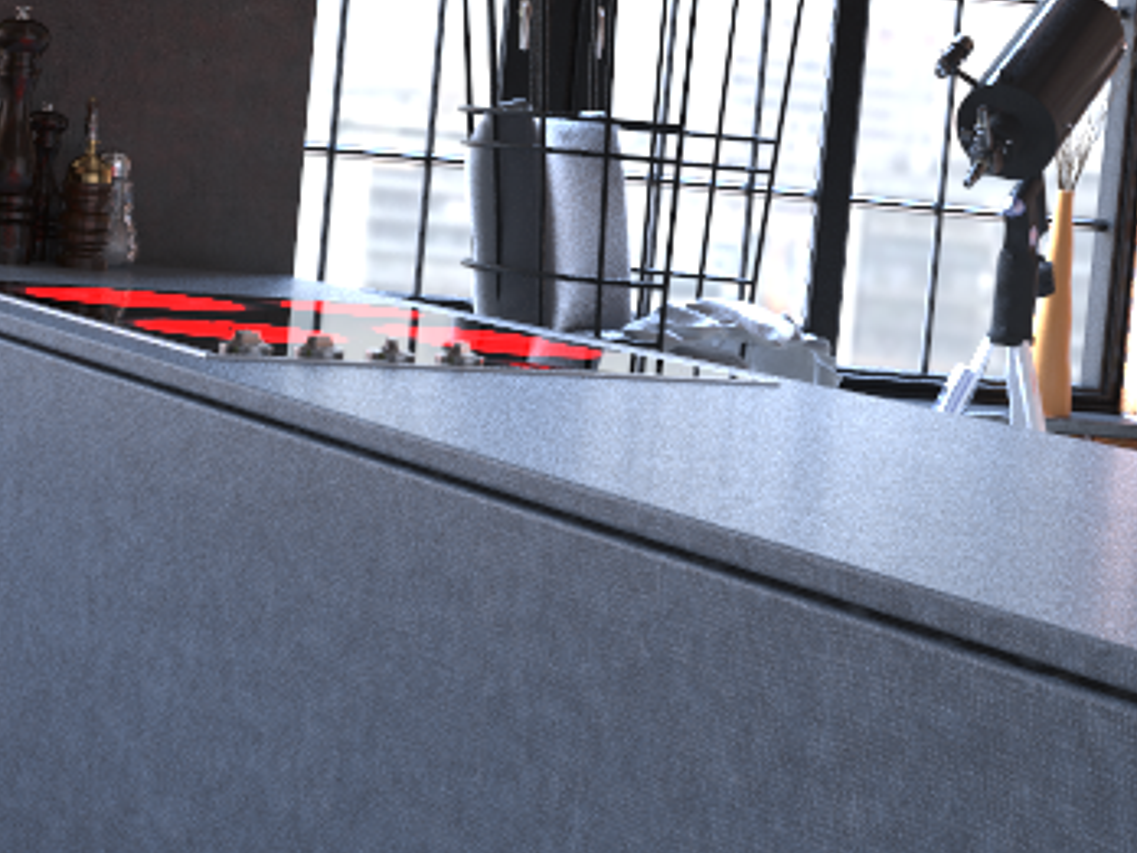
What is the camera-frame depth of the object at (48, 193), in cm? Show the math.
Edge pixels: (48, 106), (46, 263)
Physical size across the view: about 17.8 cm
Size in the image = sqrt((48 - 46)^2 + (263 - 106)^2) = 157 px
Focal length: about 2900 px
Depth = focal length * physical size / size in the image = 2900 * 17.8 / 157 = 328.8 cm
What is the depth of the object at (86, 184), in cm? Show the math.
Edge pixels: (97, 102), (84, 267)
Physical size across the view: about 18.6 cm
Size in the image = sqrt((97 - 84)^2 + (267 - 102)^2) = 166 px
Depth = focal length * physical size / size in the image = 2900 * 18.6 / 166 = 324.9 cm
